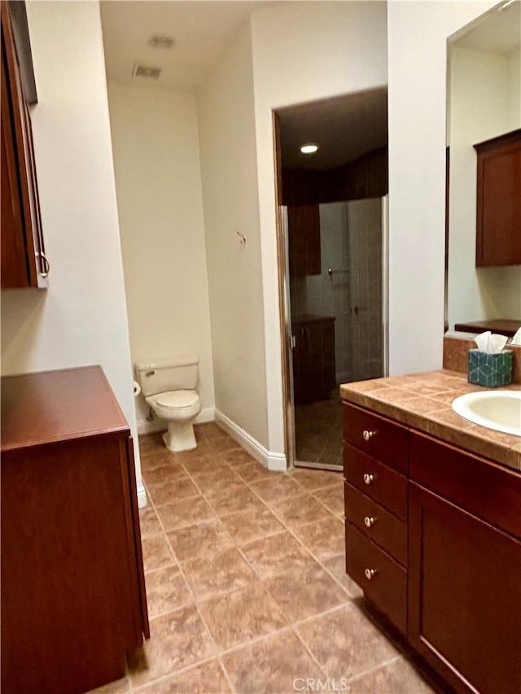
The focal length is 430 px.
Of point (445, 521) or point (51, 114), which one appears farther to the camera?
point (51, 114)

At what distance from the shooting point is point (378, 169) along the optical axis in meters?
3.87

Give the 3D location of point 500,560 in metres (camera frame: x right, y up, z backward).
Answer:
(0.58, -0.52, -1.06)

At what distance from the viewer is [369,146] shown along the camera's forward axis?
3.75 metres

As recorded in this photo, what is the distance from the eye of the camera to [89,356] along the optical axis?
7.68 ft

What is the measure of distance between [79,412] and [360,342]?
2.23m

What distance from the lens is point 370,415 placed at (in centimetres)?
150

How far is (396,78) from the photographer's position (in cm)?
193

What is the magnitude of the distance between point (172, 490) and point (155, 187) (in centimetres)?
234

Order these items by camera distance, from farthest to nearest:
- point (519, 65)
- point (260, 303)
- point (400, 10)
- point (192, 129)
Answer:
1. point (192, 129)
2. point (260, 303)
3. point (400, 10)
4. point (519, 65)

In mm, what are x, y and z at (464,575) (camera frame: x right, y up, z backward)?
(549, -616, -1171)

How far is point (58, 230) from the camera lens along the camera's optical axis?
2.21 meters

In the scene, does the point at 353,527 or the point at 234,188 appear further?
the point at 234,188

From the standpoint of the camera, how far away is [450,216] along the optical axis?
1.79m

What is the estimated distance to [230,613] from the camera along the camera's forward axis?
172 cm

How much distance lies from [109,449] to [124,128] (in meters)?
2.91

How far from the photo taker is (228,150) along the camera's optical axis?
3.08 metres

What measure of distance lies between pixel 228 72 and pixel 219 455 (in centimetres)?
269

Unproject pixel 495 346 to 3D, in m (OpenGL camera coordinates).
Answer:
(0.86, 0.00, -1.59)

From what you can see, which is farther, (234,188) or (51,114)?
(234,188)

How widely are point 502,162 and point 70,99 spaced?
2009 mm

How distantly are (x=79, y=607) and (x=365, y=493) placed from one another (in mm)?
1004

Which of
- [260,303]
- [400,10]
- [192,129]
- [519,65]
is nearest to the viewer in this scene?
[519,65]
